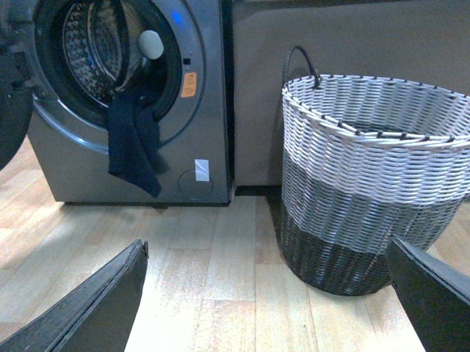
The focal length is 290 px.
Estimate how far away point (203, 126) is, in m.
0.837
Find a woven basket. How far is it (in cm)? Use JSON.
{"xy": [376, 169], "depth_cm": 50.0}
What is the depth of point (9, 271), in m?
0.799
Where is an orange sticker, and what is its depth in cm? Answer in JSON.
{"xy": [189, 84], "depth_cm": 77.5}
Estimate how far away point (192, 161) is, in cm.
90.5
